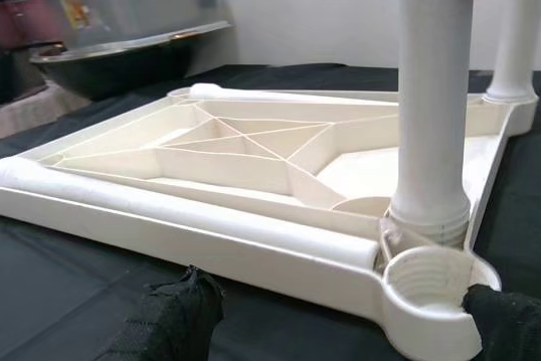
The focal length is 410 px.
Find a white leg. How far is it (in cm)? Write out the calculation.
Location: (429, 203)
Edges: (401, 121), (465, 122)
Span in the image = √((465 − 401)² + (122 − 121)²) = 64 px
True span ≈ 3.3 cm
Distance = focal length × true span / span in the image = 410 × 3.3 / 64 = 21.1 cm
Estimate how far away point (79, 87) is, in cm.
79.2
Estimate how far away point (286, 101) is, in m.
0.51
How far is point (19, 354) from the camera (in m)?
0.24
